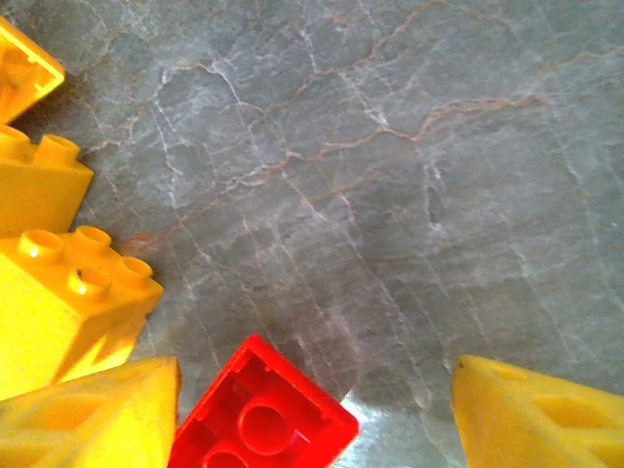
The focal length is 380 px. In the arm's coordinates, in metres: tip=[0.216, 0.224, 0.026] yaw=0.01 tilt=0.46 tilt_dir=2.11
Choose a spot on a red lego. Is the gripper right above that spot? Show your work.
Red lego: at (263, 416)
Spot straight below the gripper: (328, 355)
Error right in the picture ≈ -0.012 m
Error up in the picture ≈ -0.009 m
Picture right, in the arm's axes = (cos(yaw), sin(yaw)) = (cos(0.01), sin(0.01)) = (1.000, 0.010)
Picture up, in the arm's axes = (-sin(yaw), cos(yaw)) = (-0.010, 1.000)
Move = error right × picture right + error up × picture up = -0.012 × (1.000, 0.010) + (-0.009) × (-0.010, 1.000) = (-0.012, -0.009) m
New position = tip + move = (0.216, 0.224) + (-0.012, -0.009) = (0.204, 0.215) m
Distance to move = √((-0.012)² + (-0.009)²) = 0.015 m
Lined up (within 0.02 m)? 0.015 < 0.02, so yes
